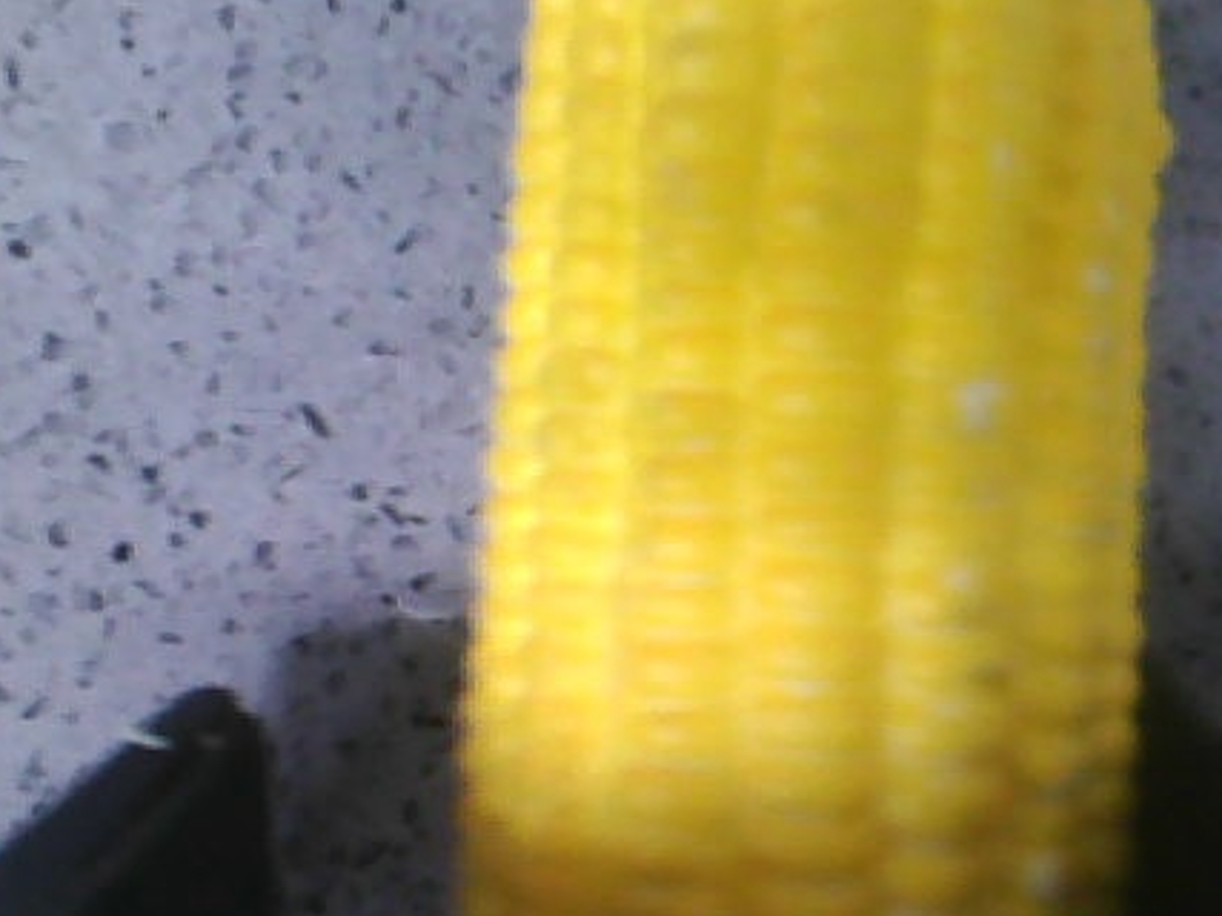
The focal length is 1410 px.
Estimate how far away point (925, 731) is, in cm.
8.9
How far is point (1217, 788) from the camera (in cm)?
9.1
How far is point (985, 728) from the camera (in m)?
0.09
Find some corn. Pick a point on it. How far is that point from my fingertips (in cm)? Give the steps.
Where the fingertips would meet: at (673, 782), depth: about 11.7 cm
Corn: at (819, 488), depth: about 8.9 cm
Ahead = object depth - fingertip depth = 8.9 - 11.7 = -2.8 cm
Right of the fingertips: about 0.9 cm
Down from the fingertips: about -2.6 cm
Distance = sqrt(ahead^2 + right^2 + down^2) = sqrt((-2.8)^2 + 0.9^2 + (-2.6)^2) = 3.9 cm
